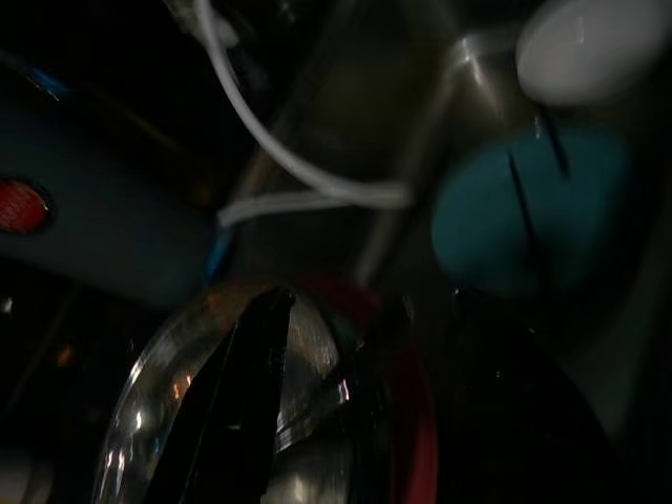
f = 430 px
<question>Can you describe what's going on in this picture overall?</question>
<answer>It's a very dark, blurry close-up of a cluttered spot, with dark gripper fingers reaching in from the bottom. A shiny, clear or metallic rounded object sits beside a red curved edge, and a teal rounded item and a white one are off to the right. A pale cord-like strip curves across the upper middle, and a dull grey-blue object with a red spot is on the left.</answer>
<question>What's the z-distance of the surface at (276, 370) from the camera in cm?</question>
<answer>8.8</answer>
<question>So how far away from us is the surface at (425, 70) in this picture in cm?</question>
<answer>59.5</answer>
<question>Say how far the bowl at (155, 405) is from the surface at (326, 378). (Unit: cm)</question>
<answer>11.2</answer>
<question>Which would the camera see as farther away: the bowl at (155, 405) or the surface at (482, 93)?</question>
<answer>surface at (482, 93)</answer>
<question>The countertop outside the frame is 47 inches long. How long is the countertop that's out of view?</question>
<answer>47 inches</answer>
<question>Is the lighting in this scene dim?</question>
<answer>Yes, it's very dim.</answer>
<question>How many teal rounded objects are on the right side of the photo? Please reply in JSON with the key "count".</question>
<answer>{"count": 1}</answer>
